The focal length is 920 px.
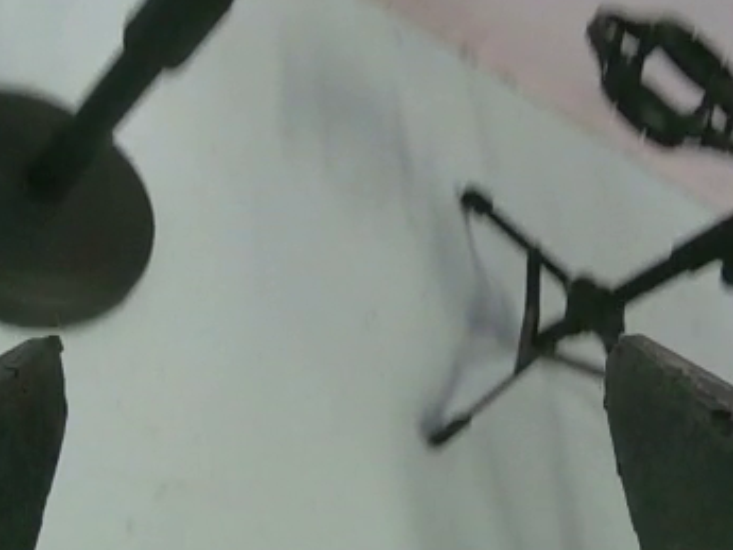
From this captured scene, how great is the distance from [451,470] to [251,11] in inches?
11.57

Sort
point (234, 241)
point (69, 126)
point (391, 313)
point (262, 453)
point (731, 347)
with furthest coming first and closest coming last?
point (731, 347) > point (391, 313) > point (234, 241) > point (262, 453) > point (69, 126)

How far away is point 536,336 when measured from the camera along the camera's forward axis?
0.534m

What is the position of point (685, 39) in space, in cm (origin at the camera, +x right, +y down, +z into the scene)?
(15.4, -11.5, 44.2)

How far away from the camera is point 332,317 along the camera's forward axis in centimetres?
46.4

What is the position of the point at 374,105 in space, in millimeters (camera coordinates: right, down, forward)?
(5, -110, 588)

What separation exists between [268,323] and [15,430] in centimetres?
30.7

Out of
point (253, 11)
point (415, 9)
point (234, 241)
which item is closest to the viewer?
point (234, 241)

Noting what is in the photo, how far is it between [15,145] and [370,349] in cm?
20.0

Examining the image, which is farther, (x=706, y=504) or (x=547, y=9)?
(x=547, y=9)

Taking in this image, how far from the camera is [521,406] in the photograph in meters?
0.532

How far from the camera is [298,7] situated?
0.584 metres

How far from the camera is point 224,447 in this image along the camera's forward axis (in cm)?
38.3

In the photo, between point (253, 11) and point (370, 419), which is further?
point (253, 11)

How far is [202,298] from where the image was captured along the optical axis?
1.357 ft

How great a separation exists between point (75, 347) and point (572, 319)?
0.891 feet

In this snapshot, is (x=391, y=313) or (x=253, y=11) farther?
(x=253, y=11)

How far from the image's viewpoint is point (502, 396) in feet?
1.726

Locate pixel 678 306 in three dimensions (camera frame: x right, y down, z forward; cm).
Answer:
(24.8, 2.5, 73.4)

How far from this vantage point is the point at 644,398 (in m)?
0.130

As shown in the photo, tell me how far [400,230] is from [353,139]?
0.209ft

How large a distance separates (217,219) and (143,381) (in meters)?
0.103

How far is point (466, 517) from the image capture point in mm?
458
